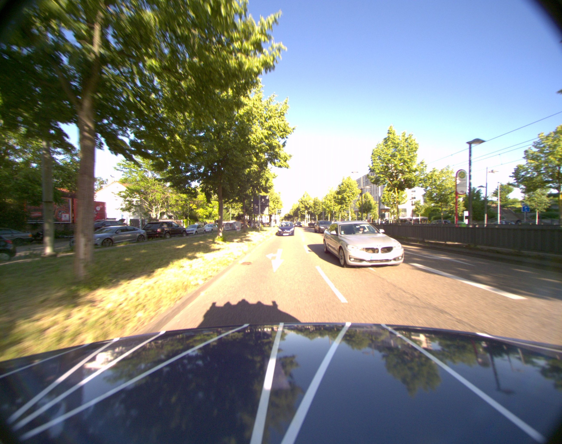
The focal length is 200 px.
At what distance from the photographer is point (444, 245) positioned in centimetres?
948

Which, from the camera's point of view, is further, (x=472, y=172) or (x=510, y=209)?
(x=510, y=209)

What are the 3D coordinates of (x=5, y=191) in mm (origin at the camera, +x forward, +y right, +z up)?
(14059, -19695, 2300)

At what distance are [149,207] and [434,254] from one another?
133 ft

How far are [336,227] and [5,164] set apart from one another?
23977mm

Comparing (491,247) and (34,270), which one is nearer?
(34,270)

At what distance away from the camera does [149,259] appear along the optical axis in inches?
314

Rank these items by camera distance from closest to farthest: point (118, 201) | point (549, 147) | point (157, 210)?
1. point (549, 147)
2. point (118, 201)
3. point (157, 210)

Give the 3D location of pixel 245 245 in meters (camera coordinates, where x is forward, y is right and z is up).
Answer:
(11.87, -2.20, -1.27)

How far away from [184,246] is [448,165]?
2972 cm

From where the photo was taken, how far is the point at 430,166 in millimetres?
12324

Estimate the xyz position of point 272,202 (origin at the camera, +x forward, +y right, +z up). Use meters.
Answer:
(40.01, -2.06, 4.44)

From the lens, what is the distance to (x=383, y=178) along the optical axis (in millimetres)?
14533

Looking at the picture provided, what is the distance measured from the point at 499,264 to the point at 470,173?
158 inches

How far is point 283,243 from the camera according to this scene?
14.9 meters

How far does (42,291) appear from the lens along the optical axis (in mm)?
4356

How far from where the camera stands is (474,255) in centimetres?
752

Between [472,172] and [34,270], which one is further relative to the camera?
[472,172]

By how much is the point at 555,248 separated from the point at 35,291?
1330cm

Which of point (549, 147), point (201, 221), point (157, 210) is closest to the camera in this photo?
point (549, 147)

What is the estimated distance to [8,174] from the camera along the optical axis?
1425 cm

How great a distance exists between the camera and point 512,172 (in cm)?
1632

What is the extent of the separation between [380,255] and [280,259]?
396cm
